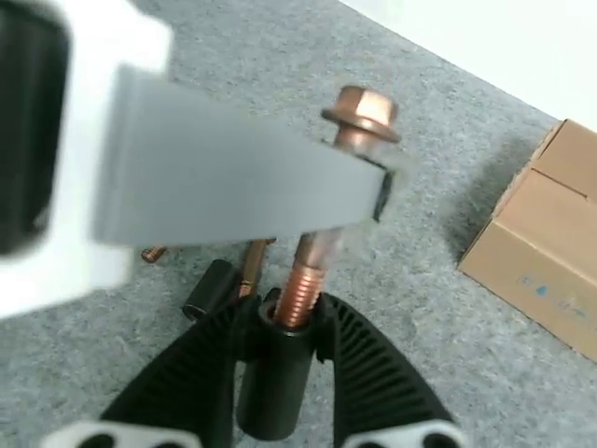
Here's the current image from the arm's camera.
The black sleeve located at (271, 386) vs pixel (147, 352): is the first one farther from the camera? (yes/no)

no

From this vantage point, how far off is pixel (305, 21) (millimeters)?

Its depth is about 479 mm.

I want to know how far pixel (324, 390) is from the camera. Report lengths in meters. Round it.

Its depth is about 0.21 m.

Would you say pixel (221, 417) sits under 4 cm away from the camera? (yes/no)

no

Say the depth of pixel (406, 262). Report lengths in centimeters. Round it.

Depth: 28 cm.

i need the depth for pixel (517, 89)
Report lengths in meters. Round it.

Its depth is about 0.44 m.

